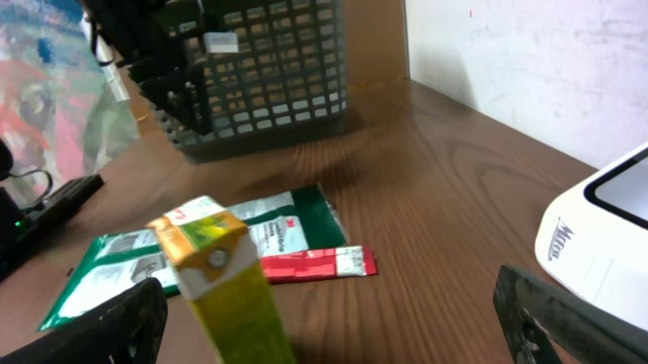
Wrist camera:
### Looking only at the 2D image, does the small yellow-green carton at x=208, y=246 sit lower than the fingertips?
no

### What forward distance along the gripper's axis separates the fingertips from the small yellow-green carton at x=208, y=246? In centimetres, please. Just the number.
5

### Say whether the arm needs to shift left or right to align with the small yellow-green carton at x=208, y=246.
left

